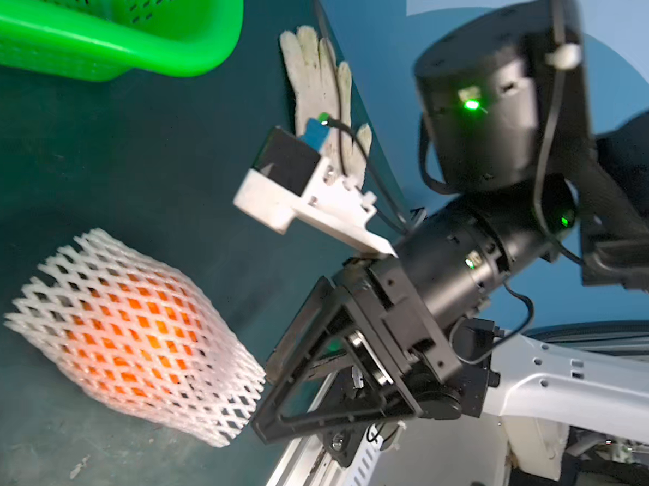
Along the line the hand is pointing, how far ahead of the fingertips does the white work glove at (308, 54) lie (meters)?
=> 0.403 meters forward.
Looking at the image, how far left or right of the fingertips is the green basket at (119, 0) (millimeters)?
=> Approximately 142 millimeters to the left.
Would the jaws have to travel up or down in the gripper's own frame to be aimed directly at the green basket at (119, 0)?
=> Move up.
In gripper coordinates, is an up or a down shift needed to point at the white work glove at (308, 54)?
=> It's up.
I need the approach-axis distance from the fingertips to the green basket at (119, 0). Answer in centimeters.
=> Around 23.9 centimeters to go.
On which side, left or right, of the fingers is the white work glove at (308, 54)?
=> That's left.
